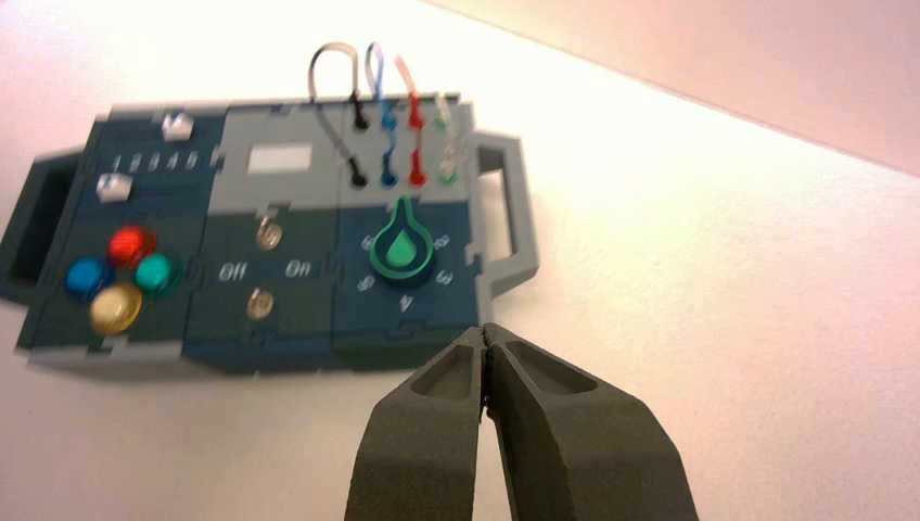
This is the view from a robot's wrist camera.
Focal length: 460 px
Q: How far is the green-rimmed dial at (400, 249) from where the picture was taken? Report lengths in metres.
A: approximately 0.31 metres
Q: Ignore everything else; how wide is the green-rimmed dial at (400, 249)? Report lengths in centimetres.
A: approximately 4 centimetres
